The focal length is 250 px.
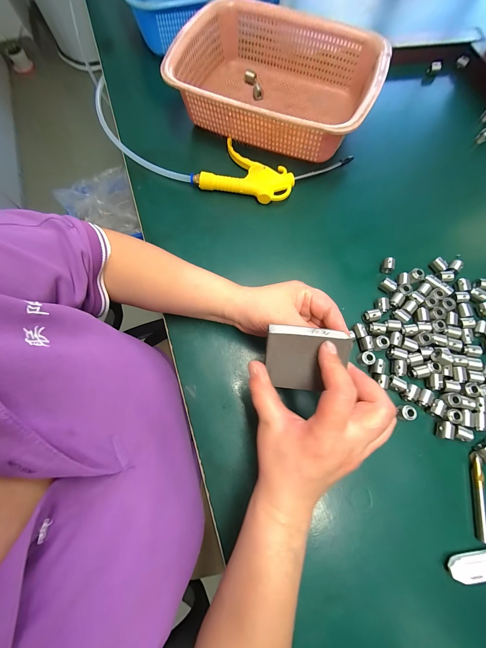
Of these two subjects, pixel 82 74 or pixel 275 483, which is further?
pixel 82 74

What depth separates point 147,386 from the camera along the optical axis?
25.3cm

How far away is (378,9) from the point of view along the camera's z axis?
0.684 meters

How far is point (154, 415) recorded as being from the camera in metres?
0.245

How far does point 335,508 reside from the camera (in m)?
0.260

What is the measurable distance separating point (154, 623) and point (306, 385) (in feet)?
0.663

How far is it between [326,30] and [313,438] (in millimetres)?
570

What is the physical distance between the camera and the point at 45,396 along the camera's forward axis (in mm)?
177

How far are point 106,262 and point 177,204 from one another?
0.170 m

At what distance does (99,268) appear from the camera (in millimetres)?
274

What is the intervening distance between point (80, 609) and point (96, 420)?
0.107 m

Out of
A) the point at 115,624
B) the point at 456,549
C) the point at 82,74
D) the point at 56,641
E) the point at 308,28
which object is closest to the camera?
the point at 56,641

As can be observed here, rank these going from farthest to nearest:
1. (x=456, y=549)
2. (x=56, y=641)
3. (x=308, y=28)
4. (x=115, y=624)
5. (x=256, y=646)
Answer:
(x=308, y=28) > (x=456, y=549) > (x=256, y=646) > (x=115, y=624) > (x=56, y=641)

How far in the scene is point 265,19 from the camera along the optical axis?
396 mm

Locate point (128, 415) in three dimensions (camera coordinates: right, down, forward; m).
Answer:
(-0.100, 0.081, 0.222)

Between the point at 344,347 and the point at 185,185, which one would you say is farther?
the point at 185,185

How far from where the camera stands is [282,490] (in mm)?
190

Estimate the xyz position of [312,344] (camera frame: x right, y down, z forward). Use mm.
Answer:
(57, 18, 204)

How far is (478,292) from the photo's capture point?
12.45 inches

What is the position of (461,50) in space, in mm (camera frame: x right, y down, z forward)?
(383, -477, 440)

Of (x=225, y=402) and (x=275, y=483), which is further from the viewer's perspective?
(x=225, y=402)

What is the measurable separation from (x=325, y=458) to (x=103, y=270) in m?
0.283

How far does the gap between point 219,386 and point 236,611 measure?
0.184 m
